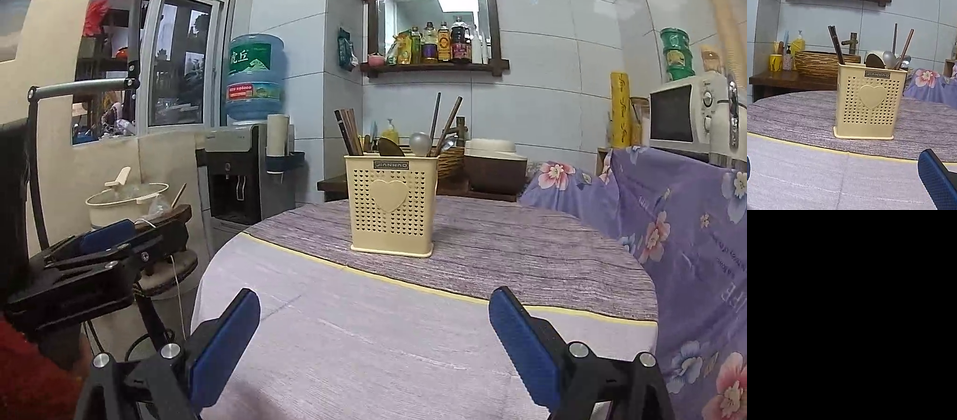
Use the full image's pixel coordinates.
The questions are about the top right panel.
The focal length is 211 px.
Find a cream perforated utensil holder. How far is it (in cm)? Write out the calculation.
Position in the image: (868, 99)
Opposite edges: (836, 99), (899, 107)
Size in the image = √((899 - 836)² + (107 - 99)²) = 64 px
Physical size ≈ 13.5 cm
Depth = focal length · physical size / size in the image = 211 · 13.5 / 64 = 44.5 cm
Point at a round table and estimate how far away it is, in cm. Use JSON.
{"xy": [799, 191], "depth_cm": 25.7}
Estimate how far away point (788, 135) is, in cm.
42.7
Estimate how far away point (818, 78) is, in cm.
110.3
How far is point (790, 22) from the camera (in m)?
1.43
